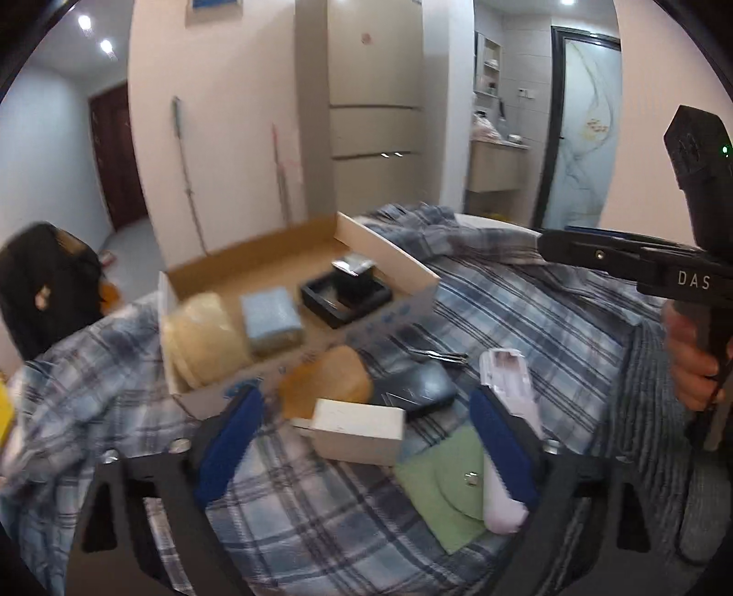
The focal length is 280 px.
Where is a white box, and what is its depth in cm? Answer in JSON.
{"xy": [356, 431], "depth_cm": 13.4}
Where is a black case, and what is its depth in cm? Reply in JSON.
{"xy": [416, 389], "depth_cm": 18.4}
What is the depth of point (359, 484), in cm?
14.8
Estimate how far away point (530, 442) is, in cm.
6.6
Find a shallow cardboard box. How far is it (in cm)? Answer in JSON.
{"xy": [384, 256], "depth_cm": 31.0}
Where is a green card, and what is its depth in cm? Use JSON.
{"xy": [439, 489], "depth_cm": 14.3}
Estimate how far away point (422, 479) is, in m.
0.149
